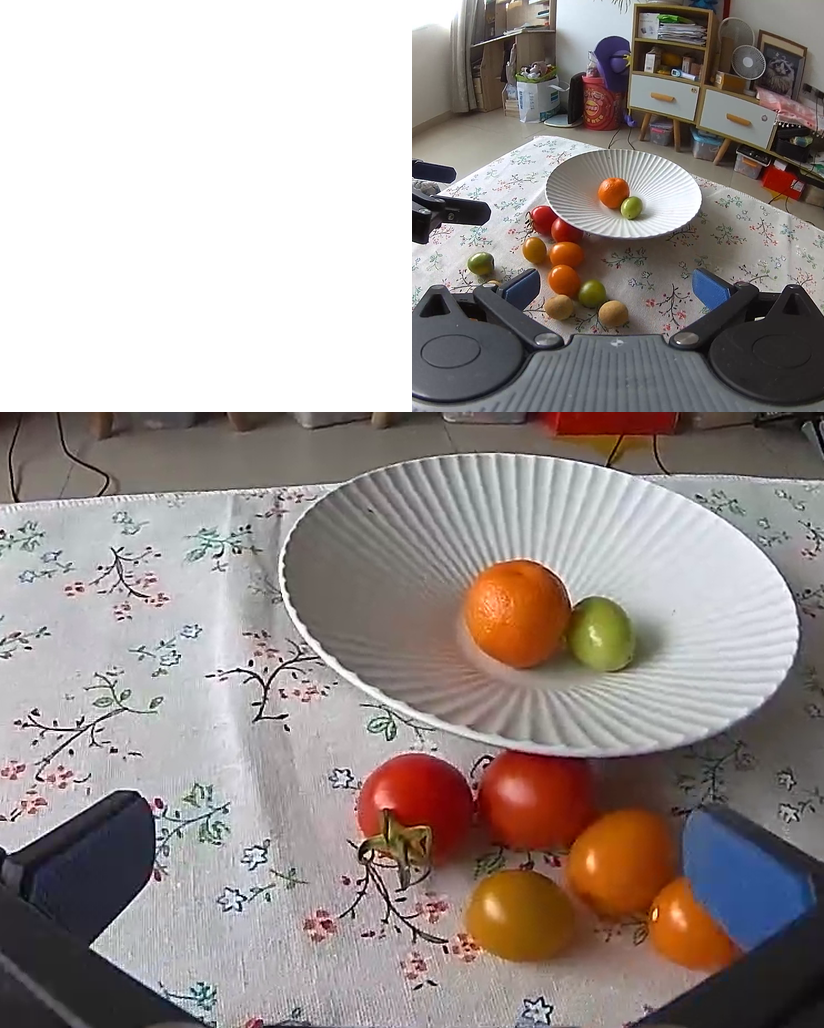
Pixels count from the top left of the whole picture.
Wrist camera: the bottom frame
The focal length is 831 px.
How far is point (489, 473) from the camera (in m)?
0.404
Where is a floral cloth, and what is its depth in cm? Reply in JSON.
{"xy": [54, 677], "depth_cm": 31.7}
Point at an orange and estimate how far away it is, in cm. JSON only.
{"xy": [518, 611], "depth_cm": 31.3}
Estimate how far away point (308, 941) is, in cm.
23.4
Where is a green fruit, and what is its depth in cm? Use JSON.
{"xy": [601, 633], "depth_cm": 31.7}
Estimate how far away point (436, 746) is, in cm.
30.1
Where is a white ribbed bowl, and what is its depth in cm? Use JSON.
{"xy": [402, 545], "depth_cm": 36.7}
